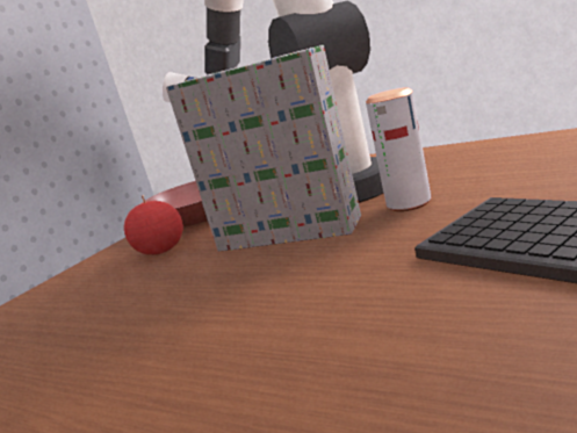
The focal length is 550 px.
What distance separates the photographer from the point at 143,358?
0.46 meters

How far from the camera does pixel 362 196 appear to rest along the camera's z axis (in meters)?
0.71

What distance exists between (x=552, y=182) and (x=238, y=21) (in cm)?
64.8

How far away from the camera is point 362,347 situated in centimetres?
38.6

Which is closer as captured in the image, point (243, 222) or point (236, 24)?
point (243, 222)

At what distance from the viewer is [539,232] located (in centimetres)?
45.3

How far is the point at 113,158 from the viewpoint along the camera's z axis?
4.023 ft

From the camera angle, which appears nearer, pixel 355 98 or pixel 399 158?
pixel 399 158

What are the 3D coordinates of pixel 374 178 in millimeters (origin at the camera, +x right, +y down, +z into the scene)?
(111, -49, 712)

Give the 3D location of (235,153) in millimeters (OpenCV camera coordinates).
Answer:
(-60, -70, 620)

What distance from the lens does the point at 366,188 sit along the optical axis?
71.0cm

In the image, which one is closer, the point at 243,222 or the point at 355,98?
the point at 243,222

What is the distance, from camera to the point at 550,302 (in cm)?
37.9

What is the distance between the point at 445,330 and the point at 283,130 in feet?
0.97

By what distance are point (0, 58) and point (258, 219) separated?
69.2cm

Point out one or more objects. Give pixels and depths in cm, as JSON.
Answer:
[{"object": "can", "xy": [398, 149], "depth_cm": 61.3}, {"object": "box", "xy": [268, 151], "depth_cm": 60.7}]

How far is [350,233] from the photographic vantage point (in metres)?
0.61

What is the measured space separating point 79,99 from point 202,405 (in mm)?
955
